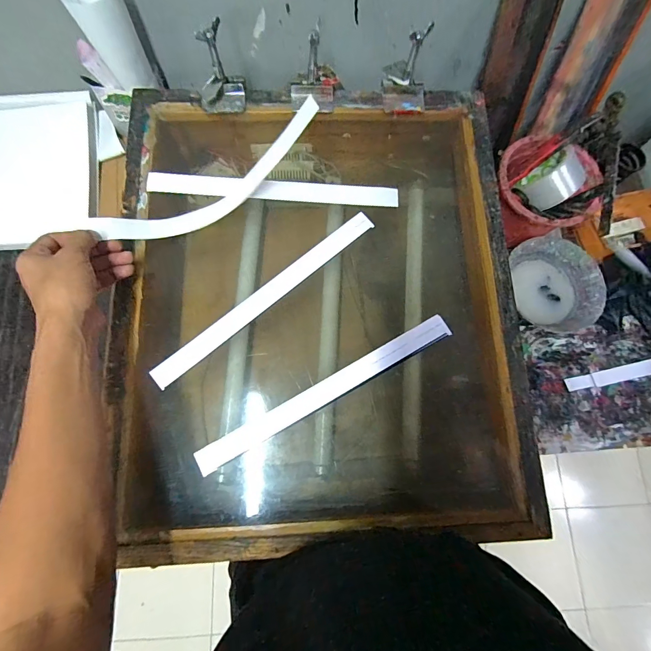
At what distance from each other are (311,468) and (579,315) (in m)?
0.482

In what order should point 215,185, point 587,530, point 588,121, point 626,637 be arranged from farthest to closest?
point 587,530 > point 626,637 > point 588,121 > point 215,185

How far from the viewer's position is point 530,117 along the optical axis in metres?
0.626

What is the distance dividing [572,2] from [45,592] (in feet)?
2.921

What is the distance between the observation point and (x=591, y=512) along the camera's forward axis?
4.761ft

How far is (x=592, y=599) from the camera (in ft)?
4.435

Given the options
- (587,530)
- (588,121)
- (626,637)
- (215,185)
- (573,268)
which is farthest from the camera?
(587,530)

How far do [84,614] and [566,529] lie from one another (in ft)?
5.016

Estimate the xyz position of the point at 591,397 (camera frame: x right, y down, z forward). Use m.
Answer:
(0.426, 0.114, 0.588)

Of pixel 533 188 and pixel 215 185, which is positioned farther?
pixel 533 188

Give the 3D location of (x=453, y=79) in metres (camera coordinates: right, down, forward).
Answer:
(0.222, -0.428, 0.638)

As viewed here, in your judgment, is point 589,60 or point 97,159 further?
point 97,159

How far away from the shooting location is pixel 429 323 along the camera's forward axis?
0.458 meters

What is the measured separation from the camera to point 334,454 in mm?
528

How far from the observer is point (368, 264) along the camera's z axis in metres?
0.596

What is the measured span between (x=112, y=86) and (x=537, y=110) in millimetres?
691

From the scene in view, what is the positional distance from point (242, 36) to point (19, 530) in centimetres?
66.8

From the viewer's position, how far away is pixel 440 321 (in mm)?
458

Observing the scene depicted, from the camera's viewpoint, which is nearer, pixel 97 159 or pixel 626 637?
pixel 97 159

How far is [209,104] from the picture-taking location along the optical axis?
507 millimetres

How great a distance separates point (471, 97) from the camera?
53.4 centimetres

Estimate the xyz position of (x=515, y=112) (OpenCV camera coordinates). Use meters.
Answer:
(0.311, -0.348, 0.601)
